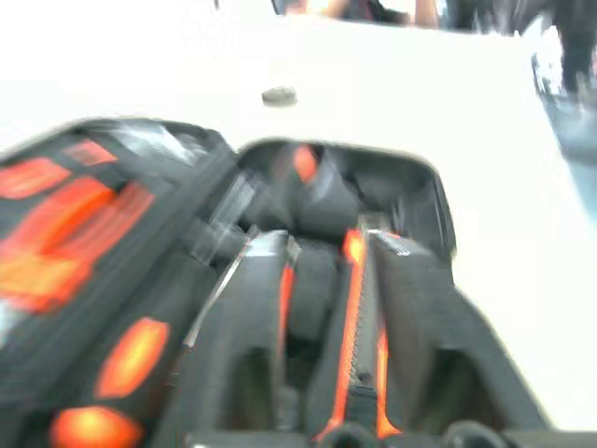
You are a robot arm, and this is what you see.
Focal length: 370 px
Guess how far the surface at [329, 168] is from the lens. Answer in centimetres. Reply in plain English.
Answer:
Roughly 25.4 centimetres from the viewpoint.
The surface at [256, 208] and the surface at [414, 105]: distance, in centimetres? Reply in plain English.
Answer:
Approximately 29.3 centimetres.
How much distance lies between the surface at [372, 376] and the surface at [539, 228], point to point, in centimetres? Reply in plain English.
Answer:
About 18.1 centimetres.
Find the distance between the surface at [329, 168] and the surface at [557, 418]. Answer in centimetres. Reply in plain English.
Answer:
It's about 18.0 centimetres.
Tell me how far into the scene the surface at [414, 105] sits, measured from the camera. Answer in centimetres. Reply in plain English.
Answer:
42.7 centimetres or so.
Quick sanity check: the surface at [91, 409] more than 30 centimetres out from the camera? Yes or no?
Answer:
no
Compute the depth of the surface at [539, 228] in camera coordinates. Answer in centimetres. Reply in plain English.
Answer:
It's about 24.5 centimetres away.
